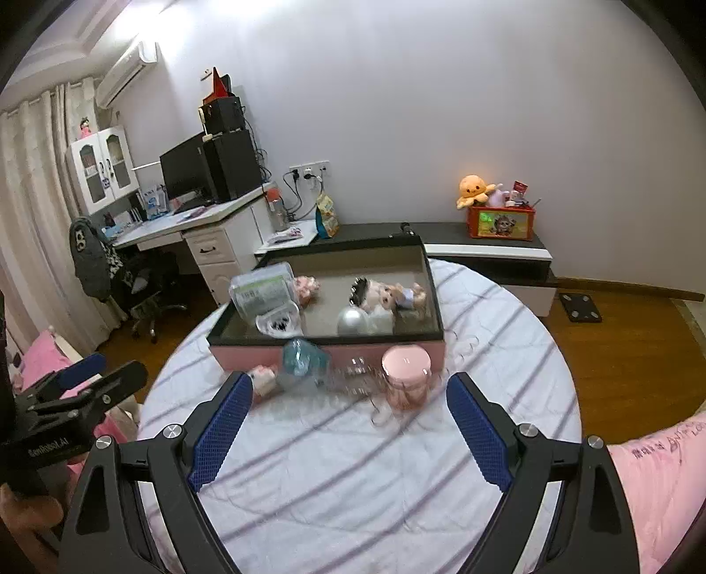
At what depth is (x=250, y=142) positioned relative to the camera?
127.0 centimetres

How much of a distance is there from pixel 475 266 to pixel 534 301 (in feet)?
1.183

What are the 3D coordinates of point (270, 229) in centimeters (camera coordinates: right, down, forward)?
(-44.7, -42.4, 149.1)

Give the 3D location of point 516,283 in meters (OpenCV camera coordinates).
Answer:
(0.756, -0.086, 1.049)

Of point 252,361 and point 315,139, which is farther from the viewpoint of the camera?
point 315,139

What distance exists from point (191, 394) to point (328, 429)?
0.194m

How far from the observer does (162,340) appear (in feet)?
5.258

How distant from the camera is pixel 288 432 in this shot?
0.817 feet

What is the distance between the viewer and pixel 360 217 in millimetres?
1499

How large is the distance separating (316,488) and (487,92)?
5.017 feet

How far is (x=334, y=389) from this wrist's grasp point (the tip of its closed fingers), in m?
0.168

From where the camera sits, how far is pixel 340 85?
41.69 inches

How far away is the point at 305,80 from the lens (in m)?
1.069

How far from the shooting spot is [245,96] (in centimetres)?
117.1

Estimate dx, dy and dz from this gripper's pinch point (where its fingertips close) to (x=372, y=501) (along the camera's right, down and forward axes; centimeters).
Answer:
(1.9, 12.7, 5.1)

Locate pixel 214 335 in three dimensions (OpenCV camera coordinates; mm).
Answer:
(-171, 42, 320)

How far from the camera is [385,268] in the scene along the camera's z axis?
1.514 feet

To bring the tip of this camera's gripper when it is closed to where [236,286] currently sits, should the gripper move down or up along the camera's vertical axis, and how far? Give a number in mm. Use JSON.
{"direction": "up", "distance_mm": 59}

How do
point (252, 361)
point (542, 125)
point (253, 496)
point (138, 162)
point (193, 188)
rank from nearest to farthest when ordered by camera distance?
1. point (253, 496)
2. point (252, 361)
3. point (542, 125)
4. point (193, 188)
5. point (138, 162)

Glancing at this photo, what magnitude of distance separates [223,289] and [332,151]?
961mm

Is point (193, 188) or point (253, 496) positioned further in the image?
point (193, 188)

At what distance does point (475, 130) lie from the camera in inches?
40.64

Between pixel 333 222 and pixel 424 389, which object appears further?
pixel 333 222

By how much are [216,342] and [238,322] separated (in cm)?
7.2

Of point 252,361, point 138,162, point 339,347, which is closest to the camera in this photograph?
point 339,347

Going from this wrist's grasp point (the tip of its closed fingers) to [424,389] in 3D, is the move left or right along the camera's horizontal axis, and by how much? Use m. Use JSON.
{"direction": "right", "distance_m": 0.070}

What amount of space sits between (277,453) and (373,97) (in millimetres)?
1449
